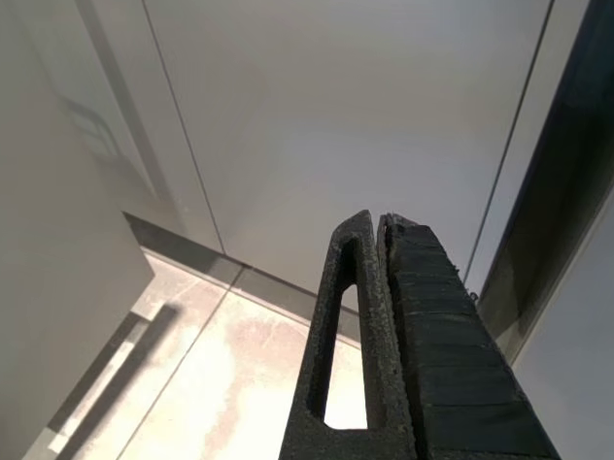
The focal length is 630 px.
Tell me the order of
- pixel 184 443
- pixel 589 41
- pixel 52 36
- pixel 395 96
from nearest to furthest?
pixel 589 41 → pixel 395 96 → pixel 52 36 → pixel 184 443

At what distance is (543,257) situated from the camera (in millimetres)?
529

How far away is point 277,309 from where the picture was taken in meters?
0.906

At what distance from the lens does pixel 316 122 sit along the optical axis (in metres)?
0.544

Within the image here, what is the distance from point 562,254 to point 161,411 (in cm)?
59.8

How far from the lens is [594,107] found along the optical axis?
0.411 m

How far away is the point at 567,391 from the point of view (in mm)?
531

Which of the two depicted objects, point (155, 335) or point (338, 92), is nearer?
point (338, 92)

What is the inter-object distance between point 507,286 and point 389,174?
172 millimetres

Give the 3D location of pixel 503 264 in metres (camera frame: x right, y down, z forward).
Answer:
(0.188, 0.033, 0.589)

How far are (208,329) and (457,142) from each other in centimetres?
53.1

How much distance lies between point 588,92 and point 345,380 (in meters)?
0.581

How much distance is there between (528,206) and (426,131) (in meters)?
0.109

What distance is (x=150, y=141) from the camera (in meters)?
0.701

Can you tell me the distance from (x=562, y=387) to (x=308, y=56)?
35.1cm

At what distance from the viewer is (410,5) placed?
0.409 meters

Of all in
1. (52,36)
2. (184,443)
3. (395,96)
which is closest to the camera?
(395,96)

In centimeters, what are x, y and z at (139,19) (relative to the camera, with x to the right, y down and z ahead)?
(-14.2, -17.8, 54.4)

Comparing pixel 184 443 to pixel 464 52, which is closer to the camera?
pixel 464 52

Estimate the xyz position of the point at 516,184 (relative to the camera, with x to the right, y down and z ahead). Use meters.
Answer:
(0.167, -0.036, 0.496)

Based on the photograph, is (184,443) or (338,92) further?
(184,443)

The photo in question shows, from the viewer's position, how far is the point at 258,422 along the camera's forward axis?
2.691ft

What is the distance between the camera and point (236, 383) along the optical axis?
0.852 metres
